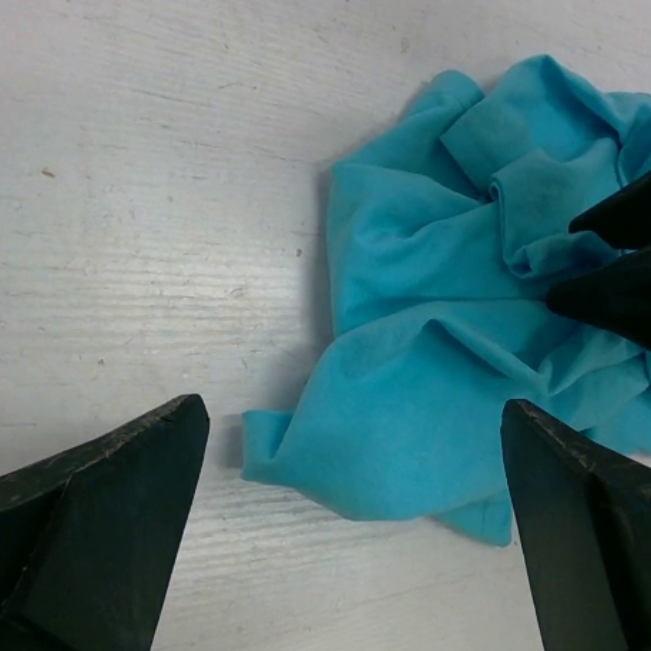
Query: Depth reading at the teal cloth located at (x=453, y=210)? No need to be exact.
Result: The teal cloth located at (x=453, y=210) sits about 24 cm away.
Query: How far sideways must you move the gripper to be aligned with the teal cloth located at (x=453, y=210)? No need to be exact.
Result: I'd say 4 cm right.
